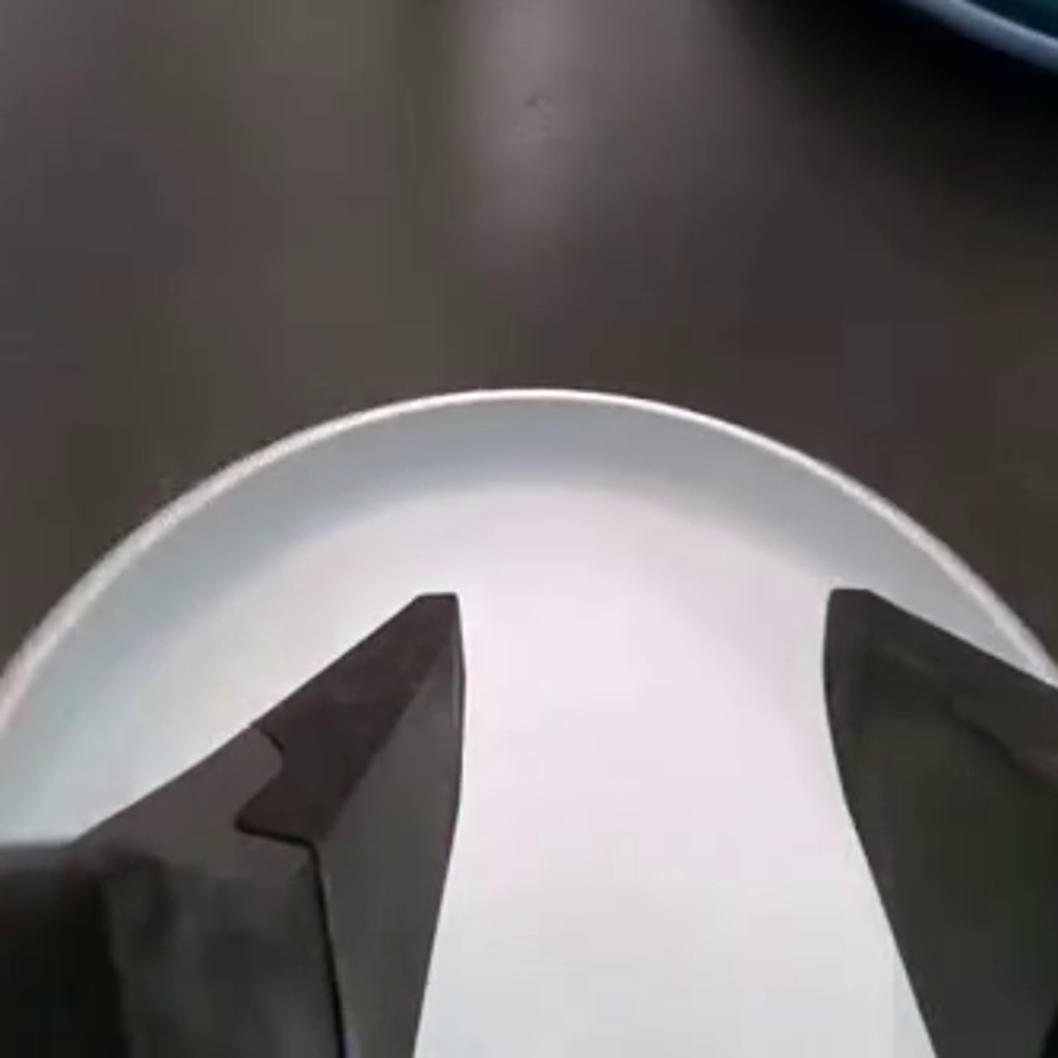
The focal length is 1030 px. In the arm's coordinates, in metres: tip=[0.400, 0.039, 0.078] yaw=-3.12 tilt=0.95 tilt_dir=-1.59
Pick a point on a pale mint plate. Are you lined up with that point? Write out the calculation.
Pale mint plate: at (571, 555)
Going straight down, the gripper lands at: (580, 853)
Error right in the picture ≈ -0.001 m
Error up in the picture ≈ 0.056 m
Picture right, in the arm's axes = (cos(yaw), sin(yaw)) = (cos(-3.12), sin(-3.12)) = (-1.000, -0.022)
Picture up, in the arm's axes = (-sin(yaw), cos(yaw)) = (0.022, -1.000)
Move = error right × picture right + error up × picture up = -0.001 × (-1.000, -0.022) + 0.056 × (0.022, -1.000) = (0.002, -0.056) m
New position = tip + move = (0.400, 0.039) + (0.002, -0.056) = (0.402, -0.017) m
Distance to move = √(0.002² + (-0.056)²) = 0.056 m
Lined up (within 0.02 m)? 0.056 ≥ 0.02, so no
